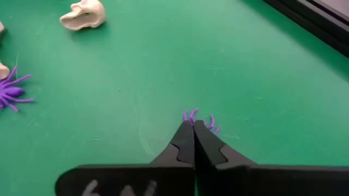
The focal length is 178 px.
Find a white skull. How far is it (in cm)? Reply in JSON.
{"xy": [82, 15], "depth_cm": 14.0}
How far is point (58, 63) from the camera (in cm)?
12.9
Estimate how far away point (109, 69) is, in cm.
13.0
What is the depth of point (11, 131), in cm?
10.6
